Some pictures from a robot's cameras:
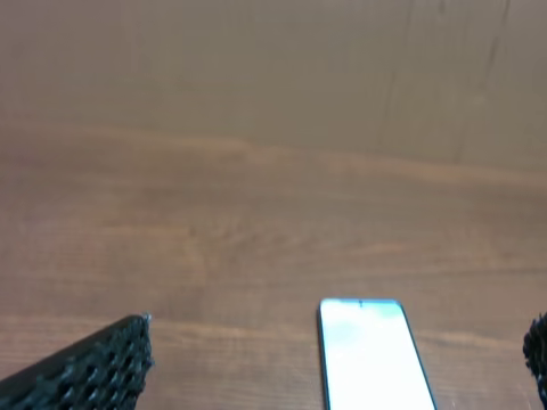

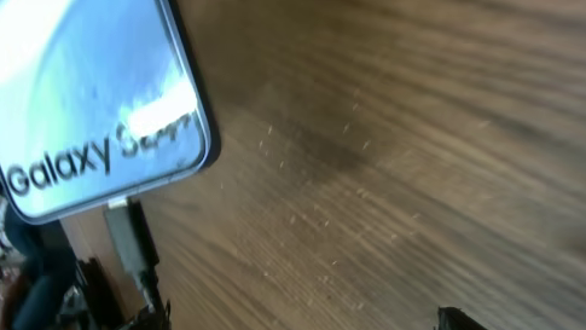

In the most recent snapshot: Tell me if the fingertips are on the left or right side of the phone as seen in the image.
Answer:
right
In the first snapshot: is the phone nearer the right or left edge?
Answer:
right
